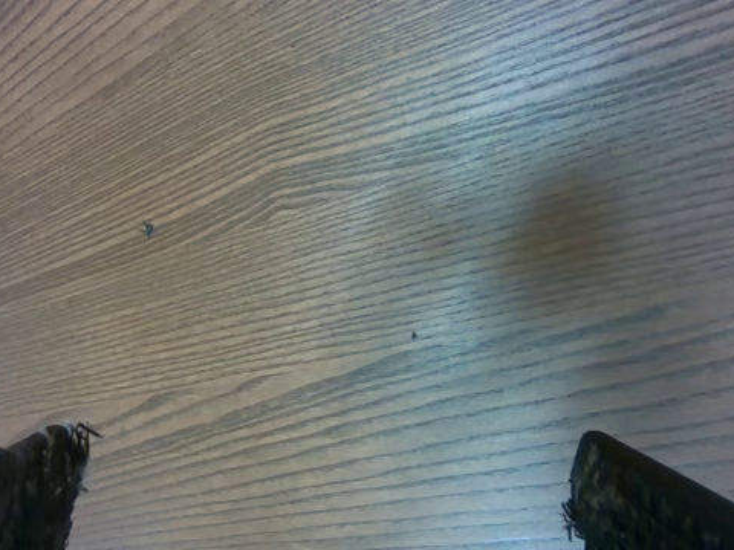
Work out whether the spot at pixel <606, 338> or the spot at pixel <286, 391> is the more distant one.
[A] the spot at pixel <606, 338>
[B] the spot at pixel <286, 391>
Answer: [B] the spot at pixel <286, 391>
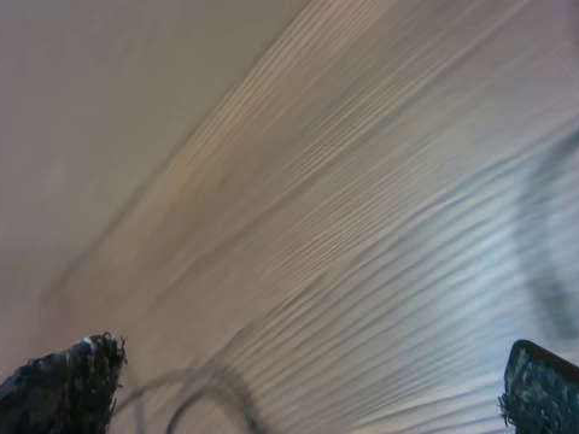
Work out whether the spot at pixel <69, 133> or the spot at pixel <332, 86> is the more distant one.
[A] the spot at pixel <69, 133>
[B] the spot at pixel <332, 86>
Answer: [A] the spot at pixel <69, 133>
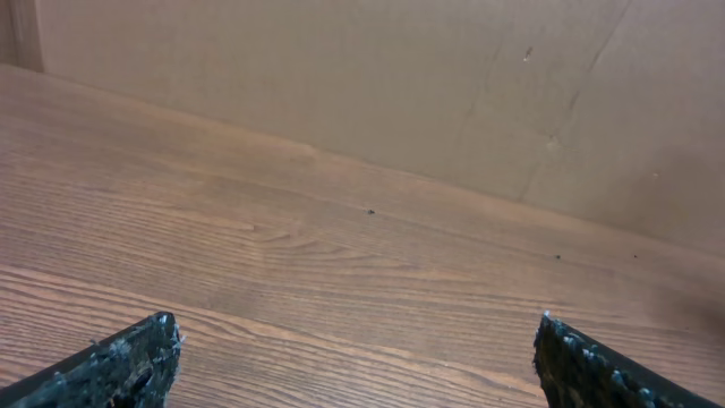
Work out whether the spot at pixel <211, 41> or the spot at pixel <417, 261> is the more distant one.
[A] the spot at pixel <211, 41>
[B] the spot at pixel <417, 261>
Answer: [A] the spot at pixel <211, 41>
